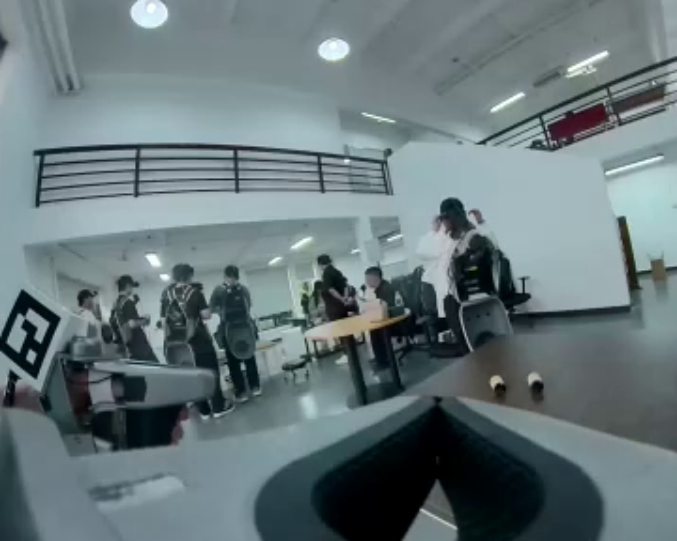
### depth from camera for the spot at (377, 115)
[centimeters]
620 centimeters.

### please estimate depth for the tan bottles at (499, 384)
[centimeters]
58 centimeters.

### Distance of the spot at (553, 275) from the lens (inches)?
120 inches.

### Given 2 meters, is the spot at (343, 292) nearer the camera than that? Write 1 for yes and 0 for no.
0

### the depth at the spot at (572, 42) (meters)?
3.98 meters.

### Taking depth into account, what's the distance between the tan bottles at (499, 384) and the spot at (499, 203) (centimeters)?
379 centimeters.

